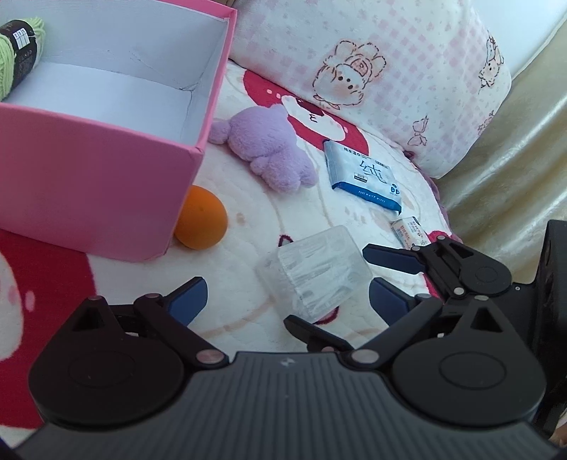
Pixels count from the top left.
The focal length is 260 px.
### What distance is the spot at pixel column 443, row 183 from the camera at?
about 71.8 centimetres

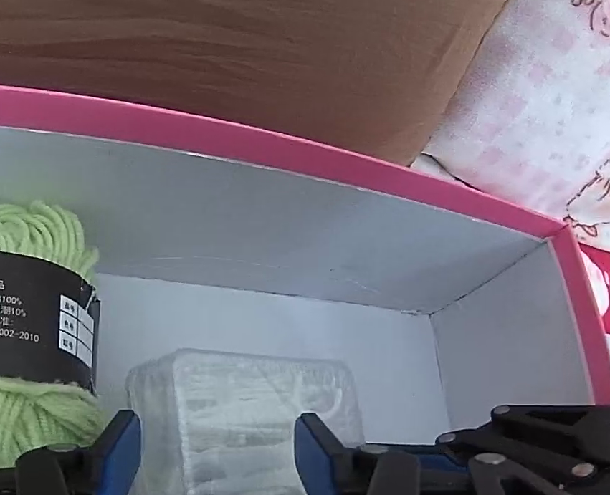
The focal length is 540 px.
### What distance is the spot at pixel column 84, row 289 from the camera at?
about 16.6 centimetres

